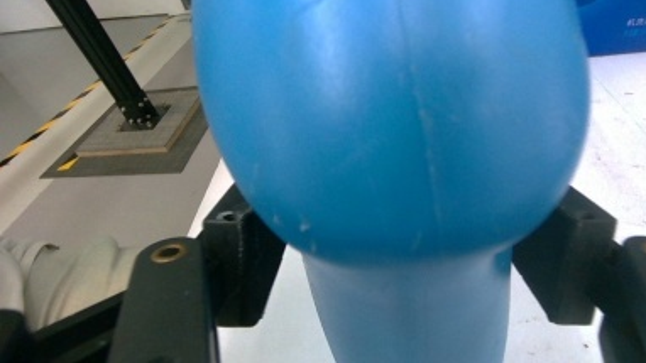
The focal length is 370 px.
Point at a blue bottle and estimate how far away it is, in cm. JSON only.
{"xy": [391, 68], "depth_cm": 4.4}
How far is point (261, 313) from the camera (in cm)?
8.0
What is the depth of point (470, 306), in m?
0.073
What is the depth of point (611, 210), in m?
0.200
